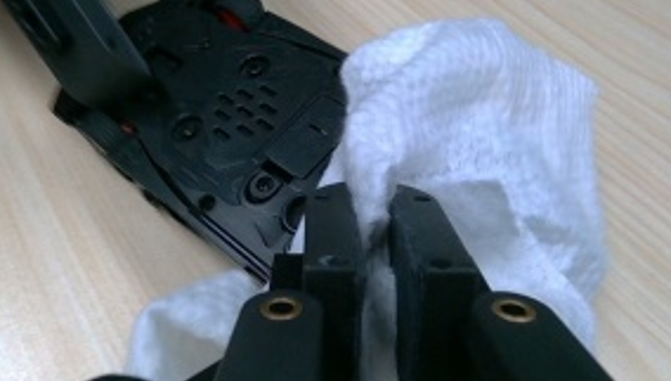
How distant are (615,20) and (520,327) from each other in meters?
0.229

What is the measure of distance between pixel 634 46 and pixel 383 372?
211 mm

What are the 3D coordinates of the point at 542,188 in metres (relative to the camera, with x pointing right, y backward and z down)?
(0.053, -0.134, -0.001)

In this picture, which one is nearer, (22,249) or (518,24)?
(22,249)

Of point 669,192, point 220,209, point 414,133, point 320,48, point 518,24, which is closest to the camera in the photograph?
point 414,133

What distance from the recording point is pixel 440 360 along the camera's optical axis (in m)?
0.075

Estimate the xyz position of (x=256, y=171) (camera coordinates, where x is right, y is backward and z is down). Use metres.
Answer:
(-0.022, -0.140, -0.005)

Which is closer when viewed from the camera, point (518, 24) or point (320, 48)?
point (320, 48)

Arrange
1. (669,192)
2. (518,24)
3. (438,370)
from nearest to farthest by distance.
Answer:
(438,370), (669,192), (518,24)

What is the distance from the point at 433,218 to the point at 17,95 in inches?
6.62

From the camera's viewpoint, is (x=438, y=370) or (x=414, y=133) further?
(x=414, y=133)

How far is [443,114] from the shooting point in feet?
0.405

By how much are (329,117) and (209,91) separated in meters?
0.037

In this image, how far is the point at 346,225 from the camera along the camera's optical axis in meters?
0.086

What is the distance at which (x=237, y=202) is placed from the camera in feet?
0.447

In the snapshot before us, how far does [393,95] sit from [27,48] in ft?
0.537

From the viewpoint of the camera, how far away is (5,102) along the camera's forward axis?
0.594 ft

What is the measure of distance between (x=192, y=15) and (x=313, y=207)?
103mm

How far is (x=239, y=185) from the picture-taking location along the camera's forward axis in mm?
138

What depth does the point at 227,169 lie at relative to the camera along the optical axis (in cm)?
14.0

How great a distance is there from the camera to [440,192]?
121 mm

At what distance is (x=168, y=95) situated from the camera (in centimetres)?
14.8

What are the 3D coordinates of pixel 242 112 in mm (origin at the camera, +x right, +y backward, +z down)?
(-27, -149, -23)
